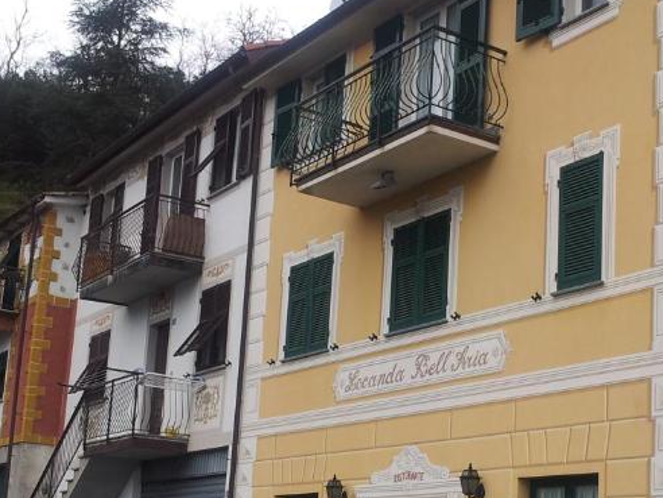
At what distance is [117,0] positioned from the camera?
218ft

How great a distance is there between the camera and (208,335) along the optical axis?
18044mm

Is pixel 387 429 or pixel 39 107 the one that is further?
pixel 39 107

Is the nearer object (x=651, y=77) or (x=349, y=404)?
(x=651, y=77)

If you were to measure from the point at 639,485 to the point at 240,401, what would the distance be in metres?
7.70

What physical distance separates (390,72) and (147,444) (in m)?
7.27

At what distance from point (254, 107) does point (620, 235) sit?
27.9ft

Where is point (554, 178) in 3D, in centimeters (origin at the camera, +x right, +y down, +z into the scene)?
(232, -73, 1203)

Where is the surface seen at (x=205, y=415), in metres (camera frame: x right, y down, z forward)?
(-1.93, 2.54, 17.69)

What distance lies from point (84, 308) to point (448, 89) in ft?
42.2

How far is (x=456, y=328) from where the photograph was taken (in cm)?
1287

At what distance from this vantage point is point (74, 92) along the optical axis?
65.2m

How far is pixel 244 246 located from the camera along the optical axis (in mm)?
17803

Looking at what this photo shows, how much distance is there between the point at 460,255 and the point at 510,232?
0.87 metres

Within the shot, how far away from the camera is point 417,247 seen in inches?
548

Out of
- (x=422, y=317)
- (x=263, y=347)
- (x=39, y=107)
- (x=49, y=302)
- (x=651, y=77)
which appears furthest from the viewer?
(x=39, y=107)

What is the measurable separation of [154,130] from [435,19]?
8.25m

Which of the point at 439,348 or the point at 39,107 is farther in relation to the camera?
the point at 39,107

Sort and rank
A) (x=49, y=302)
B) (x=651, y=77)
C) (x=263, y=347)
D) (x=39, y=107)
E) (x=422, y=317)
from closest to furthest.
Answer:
(x=651, y=77) < (x=422, y=317) < (x=263, y=347) < (x=49, y=302) < (x=39, y=107)

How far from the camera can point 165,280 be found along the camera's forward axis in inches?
783

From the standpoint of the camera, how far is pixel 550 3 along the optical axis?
1266cm

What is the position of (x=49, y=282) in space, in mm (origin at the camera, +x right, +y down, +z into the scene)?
(-6076, 749, 25360)

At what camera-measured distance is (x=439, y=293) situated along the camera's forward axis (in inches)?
526
